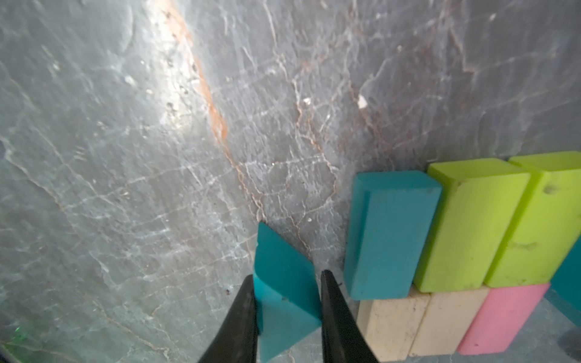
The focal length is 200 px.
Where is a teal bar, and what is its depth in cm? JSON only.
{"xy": [389, 235], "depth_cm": 8.5}
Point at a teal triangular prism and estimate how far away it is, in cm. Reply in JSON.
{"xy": [282, 292], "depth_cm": 8.1}
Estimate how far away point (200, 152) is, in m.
0.084
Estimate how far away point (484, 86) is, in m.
0.077
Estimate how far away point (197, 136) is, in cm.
8.1
